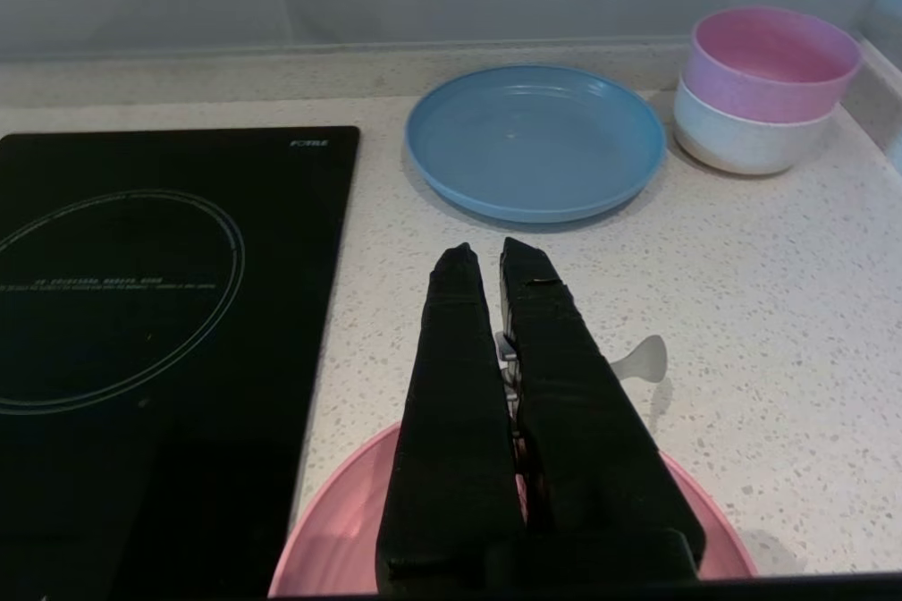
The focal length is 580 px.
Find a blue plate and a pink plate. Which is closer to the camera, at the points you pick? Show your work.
Blue plate: at (535, 141), depth ~ 47.4 cm
Pink plate: at (327, 554), depth ~ 24.9 cm
Depths: 24.9 < 47.4
Closer to the camera: pink plate
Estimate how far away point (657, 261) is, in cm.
39.0
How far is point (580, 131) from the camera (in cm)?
48.0
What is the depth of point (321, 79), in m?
0.53
